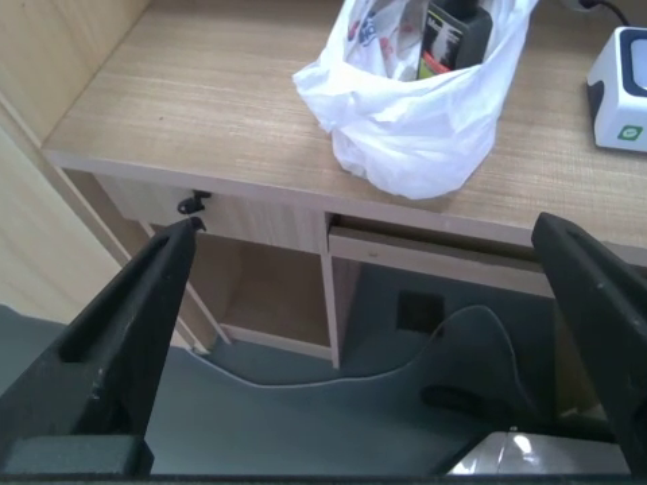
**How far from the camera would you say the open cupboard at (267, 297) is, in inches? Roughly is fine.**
39 inches.

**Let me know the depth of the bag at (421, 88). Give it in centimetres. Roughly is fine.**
33 centimetres.

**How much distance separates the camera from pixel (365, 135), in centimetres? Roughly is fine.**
37 centimetres.

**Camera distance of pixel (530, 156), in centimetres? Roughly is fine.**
45 centimetres.

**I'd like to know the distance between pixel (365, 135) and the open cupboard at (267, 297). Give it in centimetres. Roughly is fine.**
68 centimetres.

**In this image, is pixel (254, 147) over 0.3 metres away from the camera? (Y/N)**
Y.

